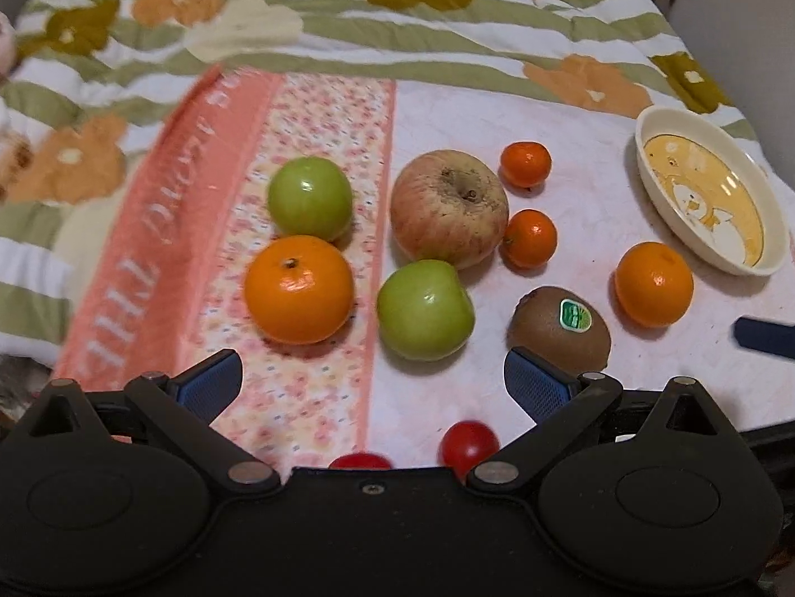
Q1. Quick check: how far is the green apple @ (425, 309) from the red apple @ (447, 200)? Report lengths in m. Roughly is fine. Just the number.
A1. 0.06

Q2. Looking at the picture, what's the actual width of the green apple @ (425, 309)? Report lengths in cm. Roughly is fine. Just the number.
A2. 5

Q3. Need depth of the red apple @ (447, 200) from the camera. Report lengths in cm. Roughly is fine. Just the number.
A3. 22

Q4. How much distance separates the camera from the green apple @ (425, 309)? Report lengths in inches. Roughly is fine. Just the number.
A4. 8

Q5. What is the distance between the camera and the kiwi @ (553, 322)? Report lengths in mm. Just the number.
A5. 207

